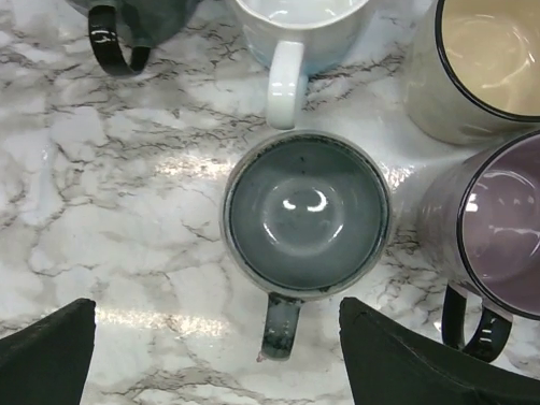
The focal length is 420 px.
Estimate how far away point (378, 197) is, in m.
0.202
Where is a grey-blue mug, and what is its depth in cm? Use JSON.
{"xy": [308, 216], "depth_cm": 28.6}
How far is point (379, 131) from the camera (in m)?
0.278
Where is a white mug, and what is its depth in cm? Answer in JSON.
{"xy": [298, 33], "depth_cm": 20.2}
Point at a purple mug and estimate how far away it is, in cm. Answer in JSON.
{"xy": [496, 216], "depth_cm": 27.1}
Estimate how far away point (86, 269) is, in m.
0.317
